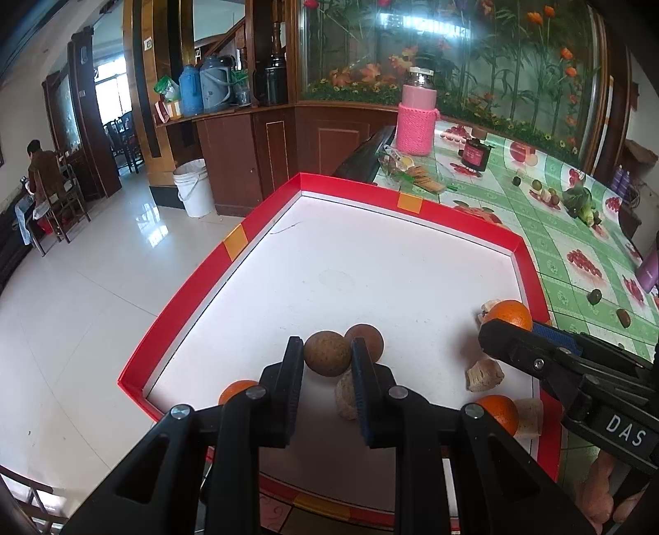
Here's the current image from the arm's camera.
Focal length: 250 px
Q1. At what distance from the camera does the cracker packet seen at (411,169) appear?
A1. The cracker packet seen at (411,169) sits 309 mm from the camera.

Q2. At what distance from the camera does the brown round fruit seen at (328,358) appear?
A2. The brown round fruit seen at (328,358) sits 112 mm from the camera.

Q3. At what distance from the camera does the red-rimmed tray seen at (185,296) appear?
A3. The red-rimmed tray seen at (185,296) sits 149 mm from the camera.

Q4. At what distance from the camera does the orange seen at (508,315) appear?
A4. The orange seen at (508,315) sits 108 mm from the camera.

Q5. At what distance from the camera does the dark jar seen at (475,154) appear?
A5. The dark jar seen at (475,154) sits 404 mm from the camera.

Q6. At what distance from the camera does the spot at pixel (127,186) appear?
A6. The spot at pixel (127,186) sits 2343 mm from the camera.

